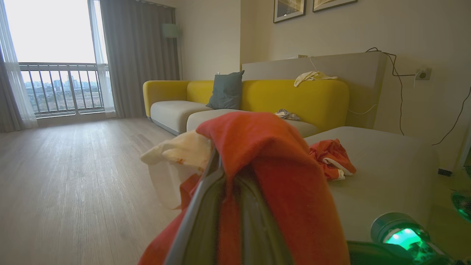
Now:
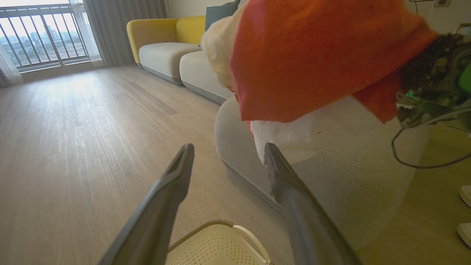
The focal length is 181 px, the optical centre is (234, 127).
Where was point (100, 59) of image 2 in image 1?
[113, 110]
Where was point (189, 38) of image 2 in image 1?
[198, 98]
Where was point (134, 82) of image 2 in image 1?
[142, 135]
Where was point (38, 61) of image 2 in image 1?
[56, 109]
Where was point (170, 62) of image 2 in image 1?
[178, 119]
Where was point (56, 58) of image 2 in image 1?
[73, 107]
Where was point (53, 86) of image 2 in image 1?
[65, 133]
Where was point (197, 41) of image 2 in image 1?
[205, 101]
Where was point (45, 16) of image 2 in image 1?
[71, 72]
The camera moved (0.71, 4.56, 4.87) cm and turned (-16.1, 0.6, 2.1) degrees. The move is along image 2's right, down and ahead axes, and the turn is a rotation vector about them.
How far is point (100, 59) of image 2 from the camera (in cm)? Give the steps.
Same point in image 1: (113, 110)
Lens distortion: small
With the camera's turn undone = (113, 110) rotated by (16.1, -0.6, -2.1) degrees = (101, 61)
Shift in y = 61 − 59 = 2 px, too small to triangulate
Estimated depth ≈ 279.2 cm
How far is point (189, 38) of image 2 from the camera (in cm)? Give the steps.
Same point in image 1: (198, 98)
Lens distortion: small
With the camera's turn undone = (198, 98) rotated by (16.1, -0.6, -2.1) degrees = (191, 43)
Shift in y = 43 − 38 = 5 px, too small to triangulate
Estimated depth ≈ 230.6 cm
